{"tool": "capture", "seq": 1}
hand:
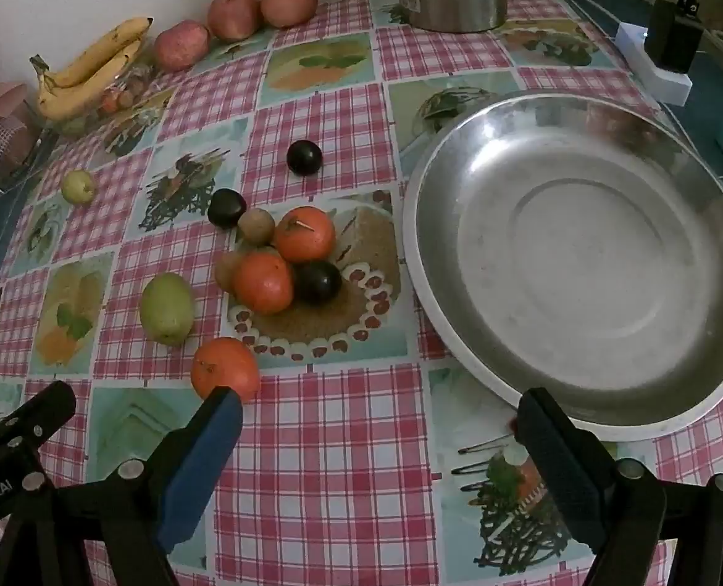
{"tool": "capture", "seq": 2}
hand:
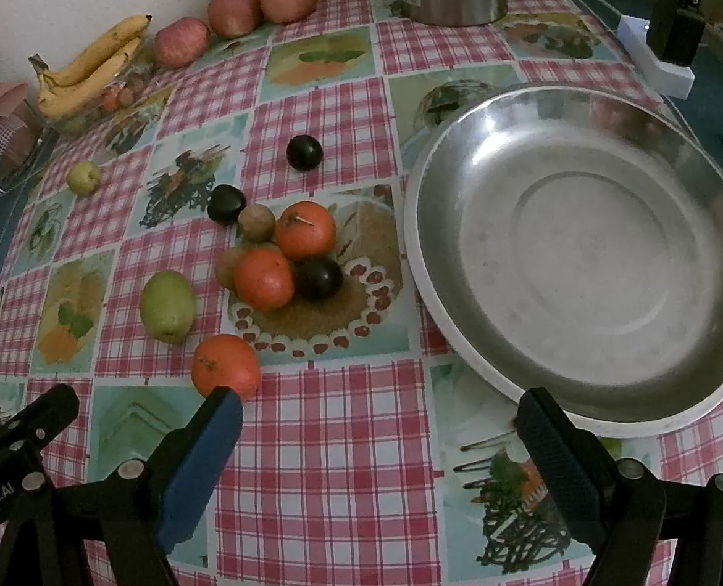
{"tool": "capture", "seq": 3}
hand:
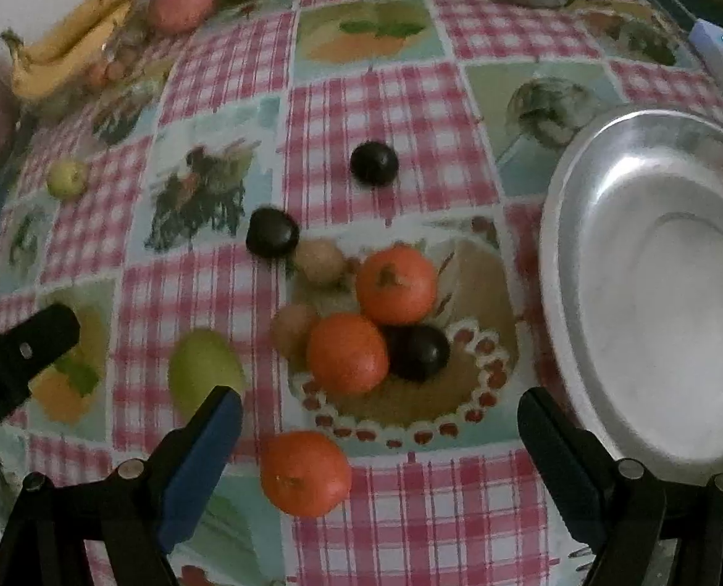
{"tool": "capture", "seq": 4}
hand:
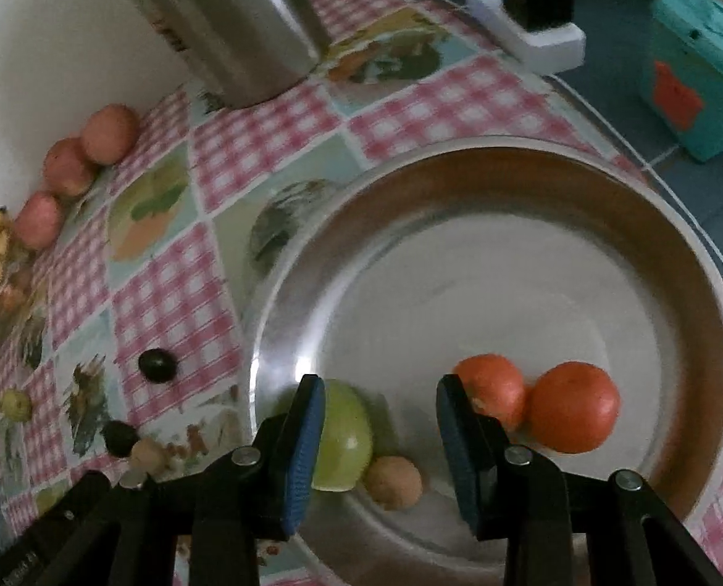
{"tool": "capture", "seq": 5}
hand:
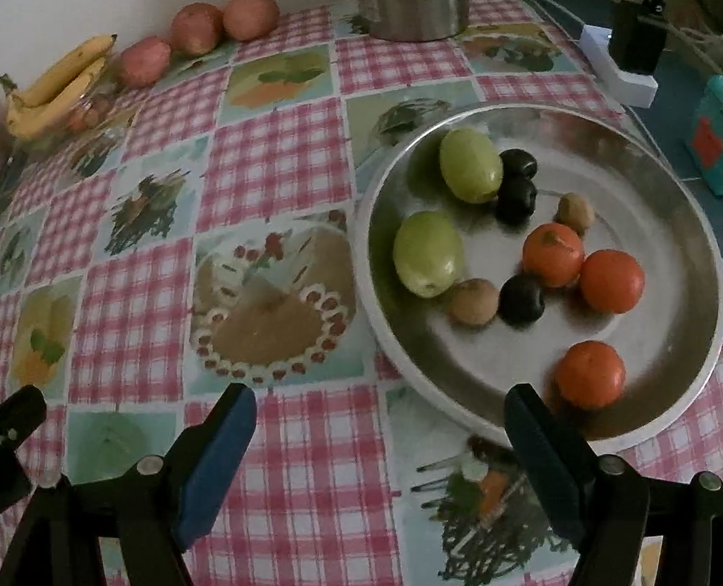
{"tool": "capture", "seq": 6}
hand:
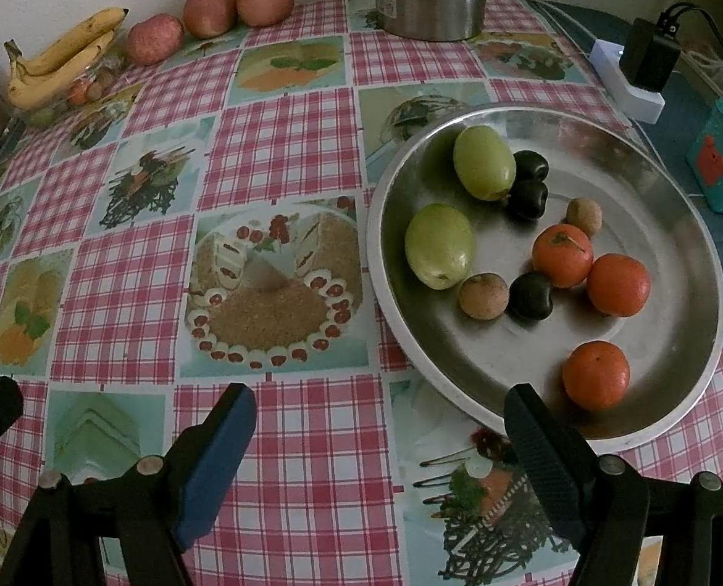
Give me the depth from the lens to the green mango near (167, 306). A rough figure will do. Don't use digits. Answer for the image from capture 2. twenty-one centimetres
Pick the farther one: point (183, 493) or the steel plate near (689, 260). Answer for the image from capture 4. the steel plate near (689, 260)
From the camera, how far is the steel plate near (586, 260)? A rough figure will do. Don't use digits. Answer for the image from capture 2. twenty centimetres
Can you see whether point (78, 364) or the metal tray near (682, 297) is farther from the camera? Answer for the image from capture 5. point (78, 364)
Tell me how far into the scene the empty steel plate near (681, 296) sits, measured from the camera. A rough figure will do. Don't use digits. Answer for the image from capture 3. fifteen centimetres
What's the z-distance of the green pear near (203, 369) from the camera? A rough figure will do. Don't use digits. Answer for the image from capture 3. sixteen centimetres
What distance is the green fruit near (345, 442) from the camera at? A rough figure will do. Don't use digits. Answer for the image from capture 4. fifteen centimetres
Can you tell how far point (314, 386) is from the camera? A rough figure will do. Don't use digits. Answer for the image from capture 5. twenty-one centimetres
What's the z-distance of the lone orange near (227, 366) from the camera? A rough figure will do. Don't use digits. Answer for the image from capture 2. eighteen centimetres
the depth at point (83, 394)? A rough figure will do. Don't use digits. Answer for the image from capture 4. twenty-six centimetres
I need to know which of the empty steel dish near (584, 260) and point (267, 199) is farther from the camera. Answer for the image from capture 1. point (267, 199)
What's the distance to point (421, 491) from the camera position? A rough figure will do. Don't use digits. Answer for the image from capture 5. seventeen centimetres
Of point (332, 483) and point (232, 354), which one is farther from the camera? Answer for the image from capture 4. point (232, 354)
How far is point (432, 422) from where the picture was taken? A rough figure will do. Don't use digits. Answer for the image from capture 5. nineteen centimetres
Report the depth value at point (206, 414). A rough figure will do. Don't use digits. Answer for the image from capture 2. nine centimetres
